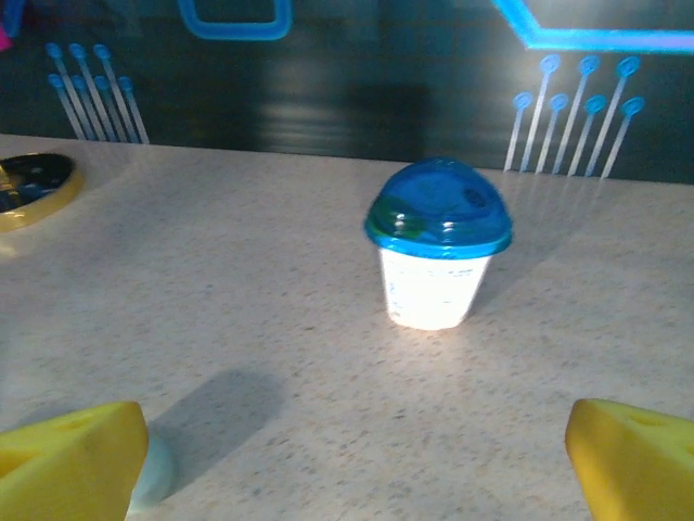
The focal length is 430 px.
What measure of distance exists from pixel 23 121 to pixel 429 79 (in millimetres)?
609

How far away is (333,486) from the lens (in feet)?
0.836

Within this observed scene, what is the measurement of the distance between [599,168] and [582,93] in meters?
0.095

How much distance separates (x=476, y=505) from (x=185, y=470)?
0.585 feet

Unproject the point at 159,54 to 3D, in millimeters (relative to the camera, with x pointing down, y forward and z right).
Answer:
(-262, 525, -235)

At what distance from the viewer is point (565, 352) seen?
1.050 feet

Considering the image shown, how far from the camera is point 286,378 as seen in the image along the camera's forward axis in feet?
1.026

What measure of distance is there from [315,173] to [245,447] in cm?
34.8

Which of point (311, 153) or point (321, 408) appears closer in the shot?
point (321, 408)

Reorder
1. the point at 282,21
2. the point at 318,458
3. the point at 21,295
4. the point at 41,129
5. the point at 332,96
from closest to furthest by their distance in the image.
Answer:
the point at 318,458, the point at 21,295, the point at 282,21, the point at 332,96, the point at 41,129

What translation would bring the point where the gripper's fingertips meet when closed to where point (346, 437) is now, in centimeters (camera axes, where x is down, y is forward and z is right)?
(7.9, 18.5, -0.3)

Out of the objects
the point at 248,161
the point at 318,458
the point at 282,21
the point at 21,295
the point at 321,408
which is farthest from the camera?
the point at 248,161

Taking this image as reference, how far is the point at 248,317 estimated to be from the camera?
359 mm

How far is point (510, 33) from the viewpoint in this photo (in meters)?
0.428

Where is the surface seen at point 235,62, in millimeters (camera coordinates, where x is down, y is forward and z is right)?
(-245, 510, -136)

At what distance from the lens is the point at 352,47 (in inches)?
18.52

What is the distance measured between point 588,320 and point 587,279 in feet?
0.167

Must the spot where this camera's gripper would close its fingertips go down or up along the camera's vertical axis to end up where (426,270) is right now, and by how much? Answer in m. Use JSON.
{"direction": "up", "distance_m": 0.031}

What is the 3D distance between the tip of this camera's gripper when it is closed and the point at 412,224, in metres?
0.200

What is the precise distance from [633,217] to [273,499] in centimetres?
43.5

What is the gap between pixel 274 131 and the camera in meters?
0.559

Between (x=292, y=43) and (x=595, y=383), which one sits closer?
(x=595, y=383)

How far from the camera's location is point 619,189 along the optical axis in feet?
1.579

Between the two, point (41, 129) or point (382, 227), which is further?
point (41, 129)

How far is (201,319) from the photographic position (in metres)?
0.359

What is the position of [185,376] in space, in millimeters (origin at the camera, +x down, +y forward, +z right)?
(84, 318, -122)

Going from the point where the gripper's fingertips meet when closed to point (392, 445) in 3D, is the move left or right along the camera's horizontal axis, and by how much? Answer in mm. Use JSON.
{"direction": "right", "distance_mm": 27}
